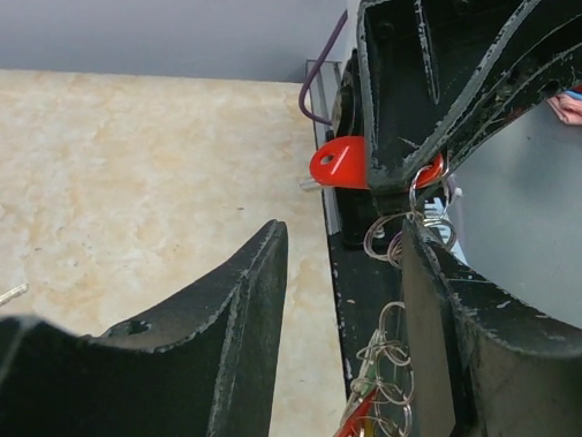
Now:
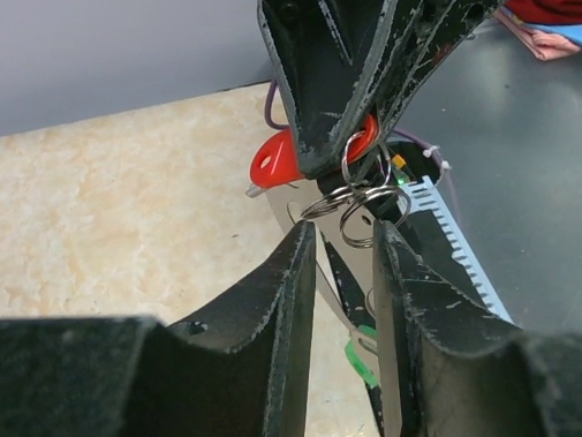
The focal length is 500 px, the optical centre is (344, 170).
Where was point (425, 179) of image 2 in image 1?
[436, 200]
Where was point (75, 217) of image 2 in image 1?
[86, 156]
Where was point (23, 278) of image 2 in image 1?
[21, 199]
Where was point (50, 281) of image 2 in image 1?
[47, 208]
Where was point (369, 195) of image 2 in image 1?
moved
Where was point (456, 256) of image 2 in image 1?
hidden
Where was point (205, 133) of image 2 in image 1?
[230, 112]
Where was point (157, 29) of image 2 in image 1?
[208, 7]
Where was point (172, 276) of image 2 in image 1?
[170, 230]
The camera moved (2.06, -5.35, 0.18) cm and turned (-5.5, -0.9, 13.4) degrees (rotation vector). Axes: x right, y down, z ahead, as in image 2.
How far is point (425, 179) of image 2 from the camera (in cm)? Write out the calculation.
Match in image 1: (436, 200)
Lens distortion: small
Corrected for the turn = (436, 200) rotated by (5.5, 0.9, -13.4) degrees = (443, 129)
Shift in y = 129 − 179 = -50 px
Pixels from centre = 129 − 170 = -41 px
Depth = (focal length × move down − pixels from centre × move ahead) ÷ shift = (500 × (-5.35) − (-41) × 0.18) ÷ (-50) = (-2675 − (-7.38)) ÷ (-50) = -2667.62 ÷ (-50) = 53.4 cm
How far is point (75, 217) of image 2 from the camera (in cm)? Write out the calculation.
Match in image 1: (86, 156)
Lens distortion: small
Corrected for the turn = (86, 156) rotated by (5.5, 0.9, -13.4) degrees = (94, 168)
Shift in y = 168 − 217 = -49 px
Pixels from centre = 168 − 170 = -2 px
Depth = (focal length × move down − pixels from centre × move ahead) ÷ shift = (500 × (-5.35) − (-2) × 0.18) ÷ (-49) = (-2675 − (-0.36)) ÷ (-49) = -2674.64 ÷ (-49) = 54.6 cm
